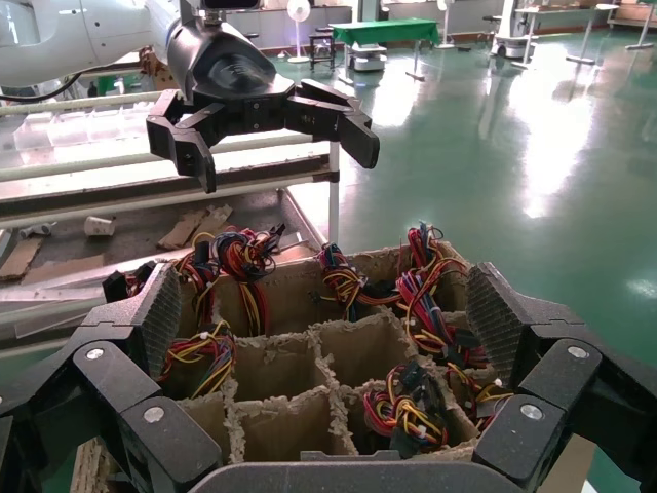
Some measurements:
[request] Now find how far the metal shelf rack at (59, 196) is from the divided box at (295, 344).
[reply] My estimate is 841 mm.
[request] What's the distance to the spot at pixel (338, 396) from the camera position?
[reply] I'd say 384 mm.
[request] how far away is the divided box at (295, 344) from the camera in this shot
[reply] Maybe 447 mm.
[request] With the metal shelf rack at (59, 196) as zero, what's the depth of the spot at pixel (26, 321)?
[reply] It's 151 mm deeper.
